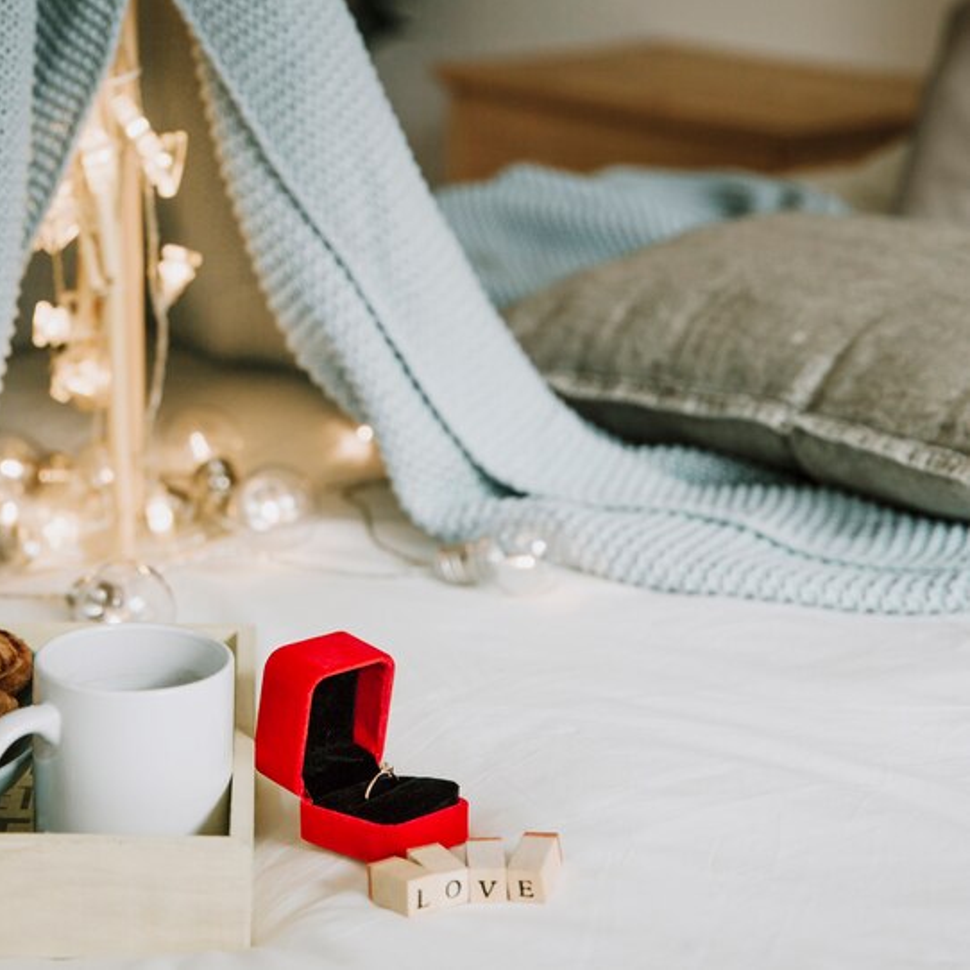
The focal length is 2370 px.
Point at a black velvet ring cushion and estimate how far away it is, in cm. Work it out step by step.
Pixel: (358, 765)
Edges: (310, 711), (412, 818)
Size in pixels = √((412 − 310)² + (818 − 711)²) = 148 px
True size ≈ 6.2 cm
Depth = focal length × true size ÷ size in pixels = 2370 × 6.2 ÷ 148 = 99.3 cm
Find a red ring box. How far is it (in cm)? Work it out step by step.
Pixel: (346, 752)
Edges: (281, 648), (408, 849)
Size in pixels = √((408 − 281)² + (849 − 648)²) = 238 px
True size ≈ 9.7 cm
Depth = focal length × true size ÷ size in pixels = 2370 × 9.7 ÷ 238 = 96.6 cm
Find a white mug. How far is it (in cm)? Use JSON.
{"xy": [119, 732], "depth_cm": 88.9}
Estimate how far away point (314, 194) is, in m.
1.251
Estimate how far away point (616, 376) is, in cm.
149.9
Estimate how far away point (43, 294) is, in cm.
124.2
